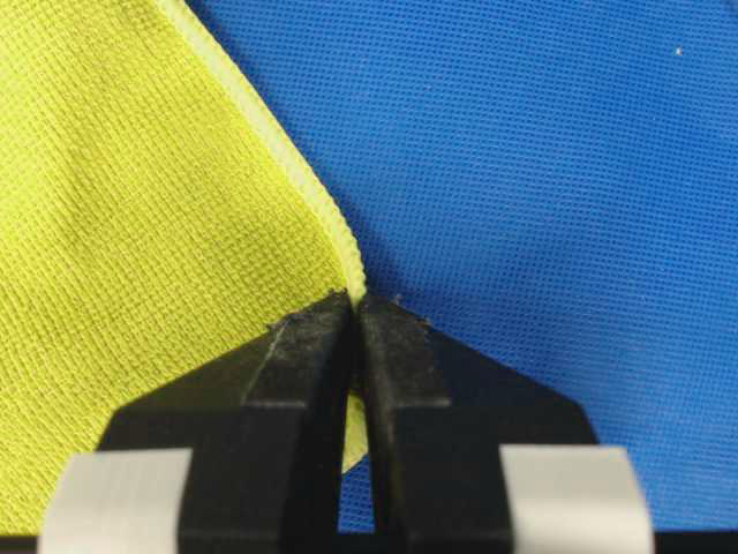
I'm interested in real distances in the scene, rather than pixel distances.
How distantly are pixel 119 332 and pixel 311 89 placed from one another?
0.069m

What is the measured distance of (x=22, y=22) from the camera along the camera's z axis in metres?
0.169

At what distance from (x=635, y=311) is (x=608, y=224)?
0.064 feet

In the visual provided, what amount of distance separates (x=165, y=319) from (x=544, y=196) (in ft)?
0.287

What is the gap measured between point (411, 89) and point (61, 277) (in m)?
0.088

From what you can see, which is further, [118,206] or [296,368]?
[118,206]

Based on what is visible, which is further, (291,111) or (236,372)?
(291,111)

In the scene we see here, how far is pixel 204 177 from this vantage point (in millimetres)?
171

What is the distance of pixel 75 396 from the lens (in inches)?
6.56

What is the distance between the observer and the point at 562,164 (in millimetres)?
161

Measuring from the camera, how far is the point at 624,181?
6.35 inches

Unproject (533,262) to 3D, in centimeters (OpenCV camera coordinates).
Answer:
(3.6, -0.5, 15.9)

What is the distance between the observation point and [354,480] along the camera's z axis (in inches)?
6.75

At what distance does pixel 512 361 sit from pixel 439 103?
0.057 m

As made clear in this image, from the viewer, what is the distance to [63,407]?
16.6 centimetres

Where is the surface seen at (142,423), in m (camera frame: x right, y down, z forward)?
(-0.024, 0.014, 0.080)

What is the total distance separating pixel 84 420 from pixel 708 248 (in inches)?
5.58

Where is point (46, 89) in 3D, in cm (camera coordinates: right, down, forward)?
(-7.2, -4.5, 16.9)

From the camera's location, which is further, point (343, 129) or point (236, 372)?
point (343, 129)

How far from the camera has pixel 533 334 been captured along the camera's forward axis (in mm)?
159

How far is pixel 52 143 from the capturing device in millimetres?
169
